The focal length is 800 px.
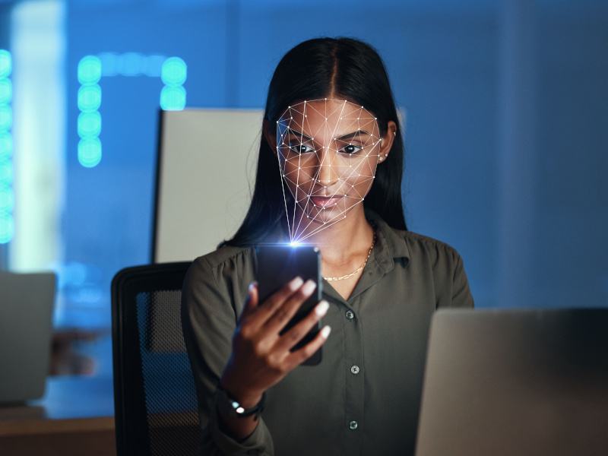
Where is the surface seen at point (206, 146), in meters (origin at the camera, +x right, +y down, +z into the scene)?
(-0.29, -0.24, 2.38)

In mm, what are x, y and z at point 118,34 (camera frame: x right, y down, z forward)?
(-983, -1027, 4230)

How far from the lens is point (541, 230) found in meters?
4.38

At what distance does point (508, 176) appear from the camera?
438cm

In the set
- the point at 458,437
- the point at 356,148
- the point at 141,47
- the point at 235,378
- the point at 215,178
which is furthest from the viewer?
the point at 141,47

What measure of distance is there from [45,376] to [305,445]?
2.80 feet

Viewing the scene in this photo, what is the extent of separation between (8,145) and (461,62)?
2468 mm

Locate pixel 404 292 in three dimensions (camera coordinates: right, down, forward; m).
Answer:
(0.18, 0.11, 1.42)

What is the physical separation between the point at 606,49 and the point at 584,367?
13.1 feet

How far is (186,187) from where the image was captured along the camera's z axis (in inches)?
94.3

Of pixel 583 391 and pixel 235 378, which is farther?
pixel 235 378

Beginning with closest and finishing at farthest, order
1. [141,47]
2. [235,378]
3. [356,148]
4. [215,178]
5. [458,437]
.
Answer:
[458,437] < [235,378] < [356,148] < [215,178] < [141,47]

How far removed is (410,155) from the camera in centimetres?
427

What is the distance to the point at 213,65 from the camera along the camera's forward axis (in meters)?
4.28

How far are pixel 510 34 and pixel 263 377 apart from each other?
3.82m

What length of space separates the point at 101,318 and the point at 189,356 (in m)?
3.19

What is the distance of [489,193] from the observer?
4383 mm

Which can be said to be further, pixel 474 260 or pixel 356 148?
pixel 474 260

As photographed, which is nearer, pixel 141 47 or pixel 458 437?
pixel 458 437

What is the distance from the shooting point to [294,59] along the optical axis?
1359mm

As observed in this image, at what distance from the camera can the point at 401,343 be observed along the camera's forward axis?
1.39 m

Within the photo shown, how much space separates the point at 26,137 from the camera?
4215 millimetres

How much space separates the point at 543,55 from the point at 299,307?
3.82 metres
